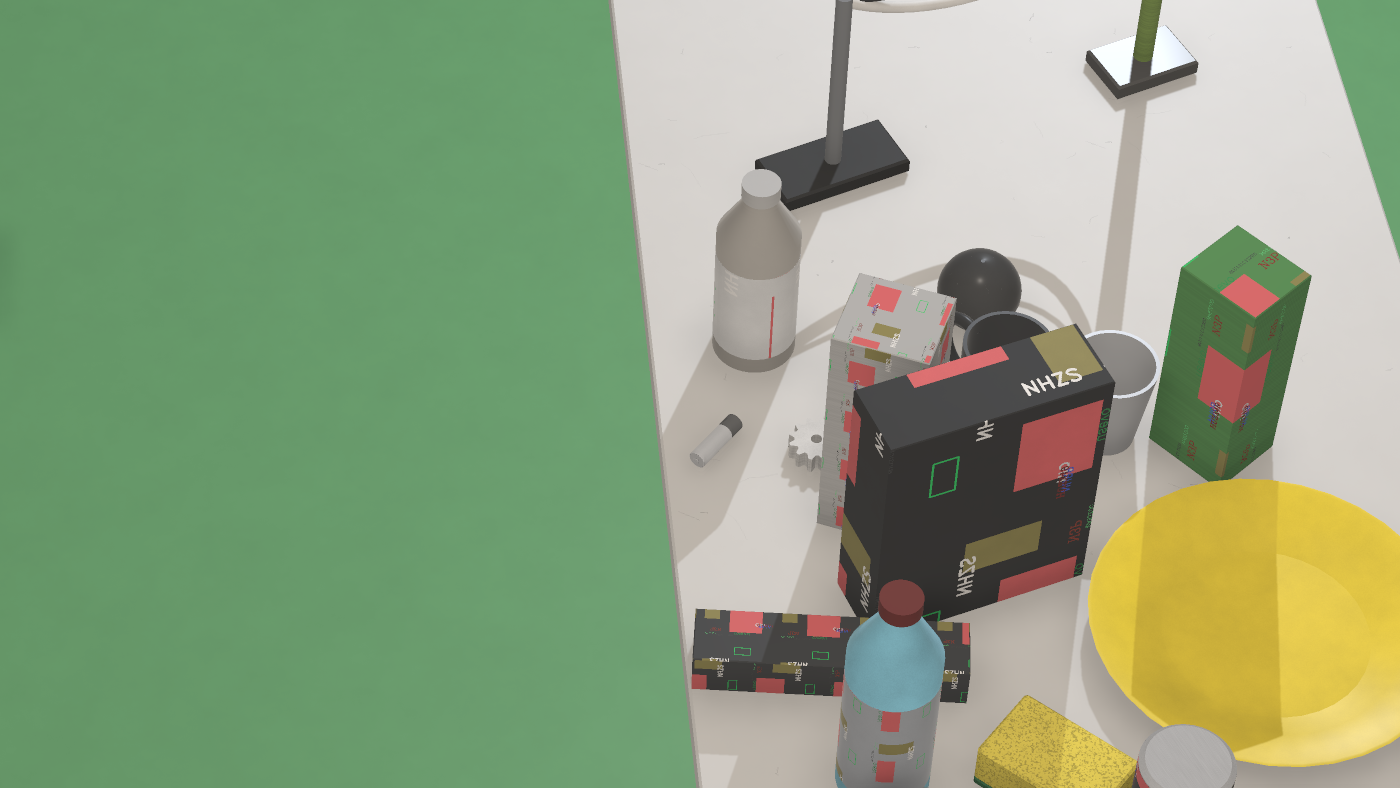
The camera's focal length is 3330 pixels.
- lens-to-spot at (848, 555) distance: 8.0ft
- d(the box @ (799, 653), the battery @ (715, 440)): 0.7ft
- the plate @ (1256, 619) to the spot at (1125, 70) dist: 1.9ft
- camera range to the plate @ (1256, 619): 8.0ft
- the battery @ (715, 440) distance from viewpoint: 8.3ft
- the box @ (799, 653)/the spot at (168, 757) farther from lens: the spot at (168, 757)
